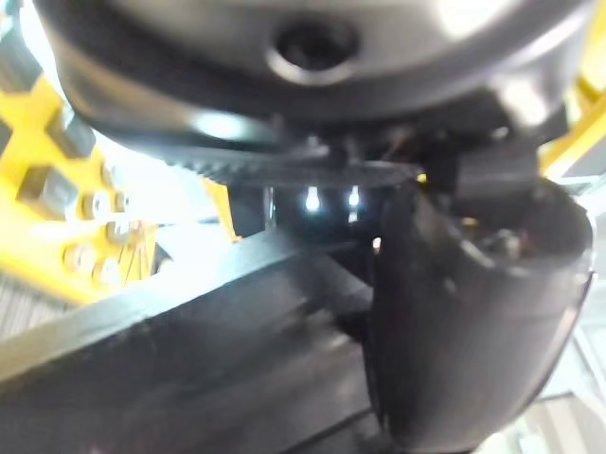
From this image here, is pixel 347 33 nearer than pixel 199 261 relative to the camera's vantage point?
Yes

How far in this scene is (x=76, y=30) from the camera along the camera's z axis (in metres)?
0.041

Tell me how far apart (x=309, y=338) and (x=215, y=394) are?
30mm

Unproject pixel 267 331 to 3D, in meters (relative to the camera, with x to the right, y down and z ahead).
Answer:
(-0.014, 0.026, 0.082)

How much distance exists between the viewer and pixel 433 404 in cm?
6.5

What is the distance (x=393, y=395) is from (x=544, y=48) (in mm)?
78

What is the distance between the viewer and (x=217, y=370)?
79mm

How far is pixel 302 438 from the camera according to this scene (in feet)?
0.287

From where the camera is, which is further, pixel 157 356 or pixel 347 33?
pixel 157 356

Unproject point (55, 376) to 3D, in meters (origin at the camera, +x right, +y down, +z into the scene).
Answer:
(-0.065, 0.033, 0.069)

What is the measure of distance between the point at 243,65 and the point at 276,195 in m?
0.051

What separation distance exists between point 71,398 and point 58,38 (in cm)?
8.0

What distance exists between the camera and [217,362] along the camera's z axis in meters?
0.079

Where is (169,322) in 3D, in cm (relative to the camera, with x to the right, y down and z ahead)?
(-4.0, 2.1, 7.5)

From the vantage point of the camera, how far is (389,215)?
0.213ft

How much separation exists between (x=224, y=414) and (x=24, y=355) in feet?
0.174

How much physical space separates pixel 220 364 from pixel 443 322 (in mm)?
60

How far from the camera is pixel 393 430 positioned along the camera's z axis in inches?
3.09

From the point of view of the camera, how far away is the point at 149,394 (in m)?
0.076

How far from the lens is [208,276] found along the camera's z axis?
0.082 metres
